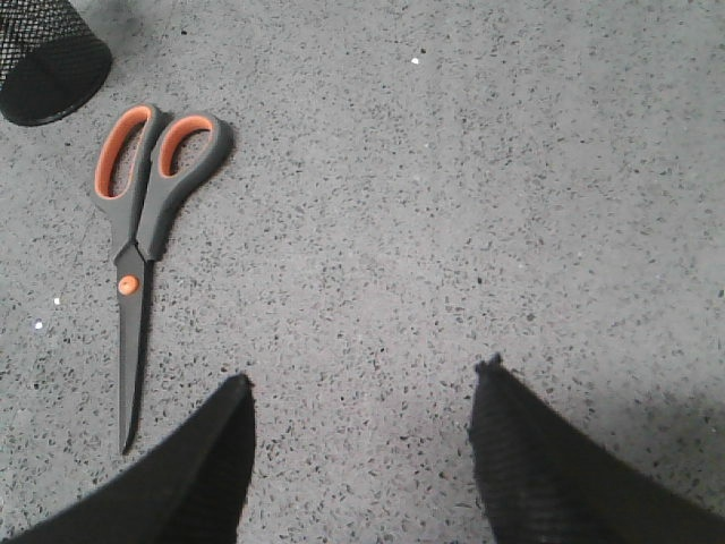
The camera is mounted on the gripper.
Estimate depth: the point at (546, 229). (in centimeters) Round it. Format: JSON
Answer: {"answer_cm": 26}
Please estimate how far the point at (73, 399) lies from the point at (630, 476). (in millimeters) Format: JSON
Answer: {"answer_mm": 260}
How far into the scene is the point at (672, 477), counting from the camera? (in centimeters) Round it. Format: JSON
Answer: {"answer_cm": 20}
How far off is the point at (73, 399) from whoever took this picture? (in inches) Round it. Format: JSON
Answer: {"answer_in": 10}
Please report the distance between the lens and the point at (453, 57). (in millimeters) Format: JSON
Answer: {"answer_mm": 322}
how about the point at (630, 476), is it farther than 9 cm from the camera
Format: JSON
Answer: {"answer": false}
